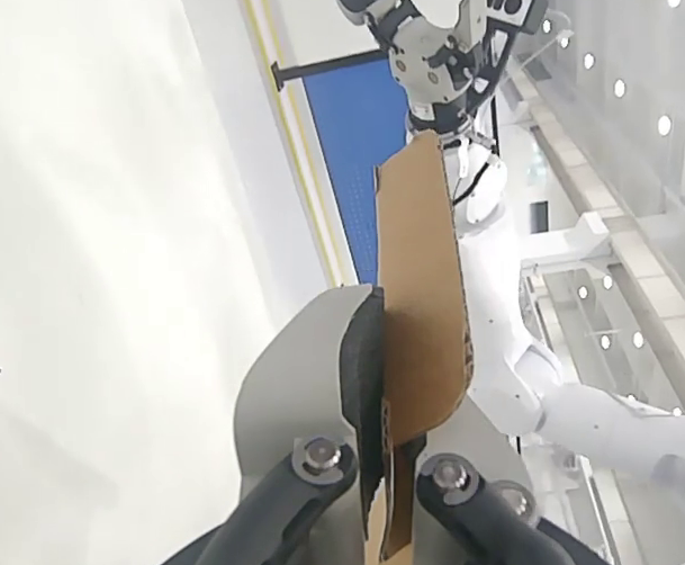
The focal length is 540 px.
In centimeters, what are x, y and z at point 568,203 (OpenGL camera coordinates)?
(300.7, 106.4, -705.9)

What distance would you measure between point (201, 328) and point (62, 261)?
7.24 inches

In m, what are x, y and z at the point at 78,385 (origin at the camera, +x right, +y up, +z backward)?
(-0.163, -0.063, -0.338)

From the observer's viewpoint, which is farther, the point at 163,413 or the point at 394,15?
the point at 394,15

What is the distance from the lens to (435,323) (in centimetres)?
11.4

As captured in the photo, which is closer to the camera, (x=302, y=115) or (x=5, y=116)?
(x=5, y=116)

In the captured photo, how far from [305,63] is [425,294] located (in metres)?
3.076

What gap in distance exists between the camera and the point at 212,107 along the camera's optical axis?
62.3 centimetres

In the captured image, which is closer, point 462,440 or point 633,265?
point 462,440

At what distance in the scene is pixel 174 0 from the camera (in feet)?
1.849

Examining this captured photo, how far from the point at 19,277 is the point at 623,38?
25.297 ft

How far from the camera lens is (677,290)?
572.1cm

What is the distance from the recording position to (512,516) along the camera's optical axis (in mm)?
78

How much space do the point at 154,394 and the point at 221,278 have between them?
0.593 feet

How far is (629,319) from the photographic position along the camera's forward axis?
245.13 inches

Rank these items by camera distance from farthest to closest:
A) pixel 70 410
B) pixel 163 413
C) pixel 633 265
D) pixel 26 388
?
1. pixel 633 265
2. pixel 163 413
3. pixel 70 410
4. pixel 26 388

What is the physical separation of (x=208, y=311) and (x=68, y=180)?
202mm

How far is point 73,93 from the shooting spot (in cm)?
38.5

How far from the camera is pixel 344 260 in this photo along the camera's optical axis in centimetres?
362.6

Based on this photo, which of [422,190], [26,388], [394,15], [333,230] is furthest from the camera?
[333,230]

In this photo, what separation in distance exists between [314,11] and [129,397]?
2.801 metres

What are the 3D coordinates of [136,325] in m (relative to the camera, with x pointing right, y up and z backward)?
(-0.154, -0.033, -0.413)

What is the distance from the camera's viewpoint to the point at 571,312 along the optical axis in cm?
662.0
